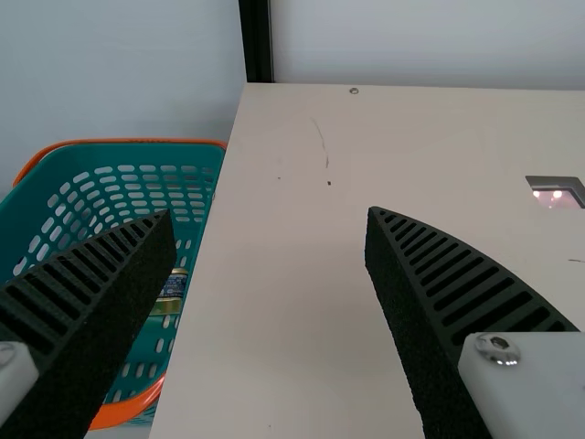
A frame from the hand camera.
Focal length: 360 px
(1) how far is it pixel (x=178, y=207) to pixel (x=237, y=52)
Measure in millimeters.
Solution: ~276 mm
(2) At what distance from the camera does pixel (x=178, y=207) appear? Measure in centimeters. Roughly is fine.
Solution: ~62 cm
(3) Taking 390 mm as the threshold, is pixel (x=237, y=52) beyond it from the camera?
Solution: Yes
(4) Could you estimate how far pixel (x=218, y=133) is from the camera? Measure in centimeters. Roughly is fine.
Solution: ~70 cm
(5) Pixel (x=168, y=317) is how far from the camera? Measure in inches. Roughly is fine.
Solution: ~21 in
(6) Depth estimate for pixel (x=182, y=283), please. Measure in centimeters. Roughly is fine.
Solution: ~52 cm
